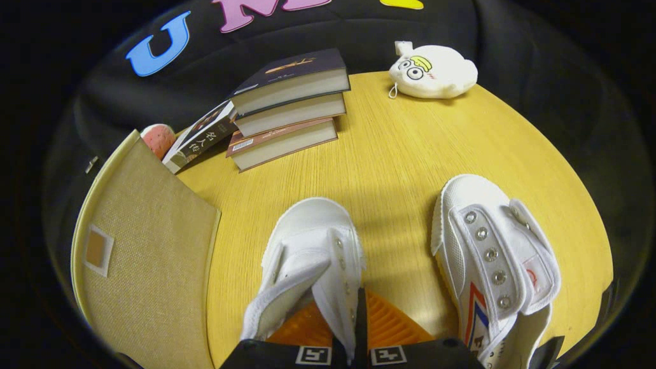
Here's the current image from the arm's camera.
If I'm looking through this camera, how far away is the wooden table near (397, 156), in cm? Roughly 26.1 centimetres from the viewpoint.
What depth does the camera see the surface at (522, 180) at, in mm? Somewhere near 177 millimetres.
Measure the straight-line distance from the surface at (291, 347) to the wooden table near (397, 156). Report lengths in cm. ~25.8 centimetres
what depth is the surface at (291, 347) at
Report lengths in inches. Roughly 2.3 inches from the viewpoint.
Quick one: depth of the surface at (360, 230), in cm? Looks like 20.6 centimetres.
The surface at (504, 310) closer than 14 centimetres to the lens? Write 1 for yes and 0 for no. 1
